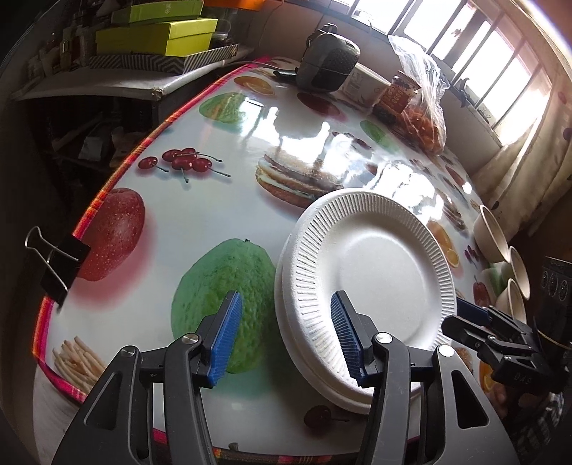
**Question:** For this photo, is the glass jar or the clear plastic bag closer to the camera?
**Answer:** the glass jar

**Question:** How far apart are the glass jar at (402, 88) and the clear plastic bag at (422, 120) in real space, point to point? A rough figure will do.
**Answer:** about 11 cm

